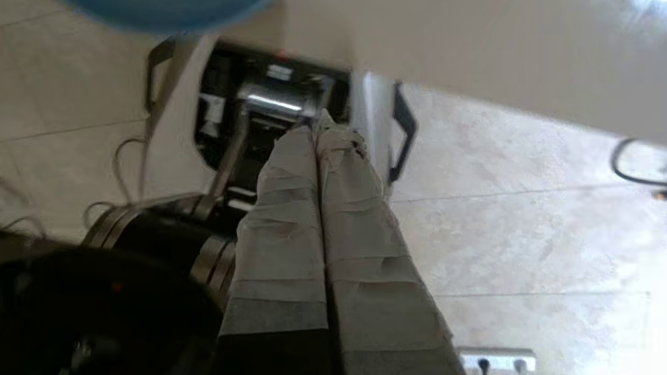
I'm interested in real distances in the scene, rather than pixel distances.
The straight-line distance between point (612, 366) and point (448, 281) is 0.56 m.
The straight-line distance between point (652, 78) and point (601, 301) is 1.39 m.
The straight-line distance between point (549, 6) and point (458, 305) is 1.41 m.
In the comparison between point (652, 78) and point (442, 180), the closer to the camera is point (652, 78).
